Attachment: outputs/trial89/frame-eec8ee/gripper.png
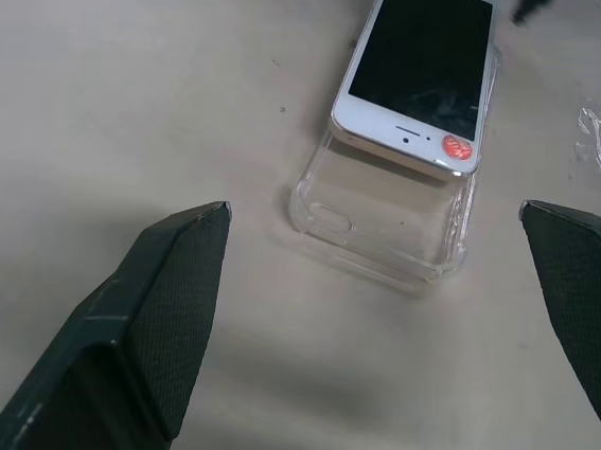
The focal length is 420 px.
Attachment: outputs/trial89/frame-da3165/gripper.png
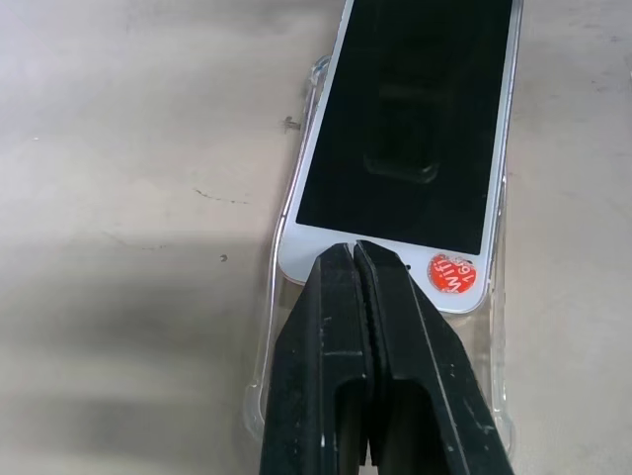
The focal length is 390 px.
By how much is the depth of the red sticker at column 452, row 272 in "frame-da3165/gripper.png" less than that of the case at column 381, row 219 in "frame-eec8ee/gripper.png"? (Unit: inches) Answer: 1.5
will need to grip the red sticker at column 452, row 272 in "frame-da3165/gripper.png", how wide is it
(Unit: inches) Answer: 0.5
